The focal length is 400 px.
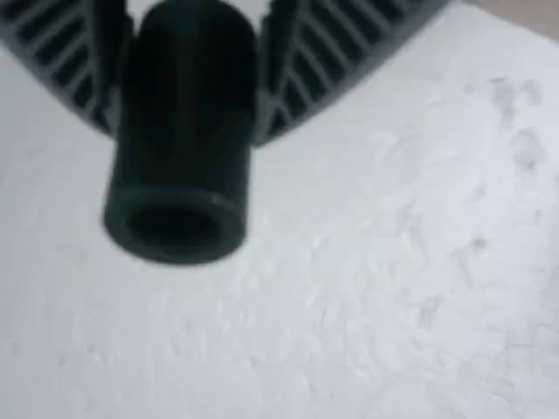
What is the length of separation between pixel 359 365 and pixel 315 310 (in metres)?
0.05

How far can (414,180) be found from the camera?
262 millimetres

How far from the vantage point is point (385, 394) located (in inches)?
11.34

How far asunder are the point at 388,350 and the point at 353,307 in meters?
0.04

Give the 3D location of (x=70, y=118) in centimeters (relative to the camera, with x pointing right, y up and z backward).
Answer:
(-13.8, 5.8, -27.0)

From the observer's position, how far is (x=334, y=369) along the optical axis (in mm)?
288

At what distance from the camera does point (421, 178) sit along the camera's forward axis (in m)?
0.26

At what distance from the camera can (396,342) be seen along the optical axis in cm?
28.1

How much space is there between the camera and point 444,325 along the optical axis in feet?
0.91

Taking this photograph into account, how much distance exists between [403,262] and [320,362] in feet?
0.31

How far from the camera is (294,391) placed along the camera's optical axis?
293 millimetres

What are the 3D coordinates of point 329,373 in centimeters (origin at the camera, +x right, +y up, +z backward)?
(4.0, -12.3, -28.9)

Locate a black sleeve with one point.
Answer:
(179, 175)

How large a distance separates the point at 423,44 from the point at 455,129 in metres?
0.06

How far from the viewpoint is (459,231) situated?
26.6 centimetres
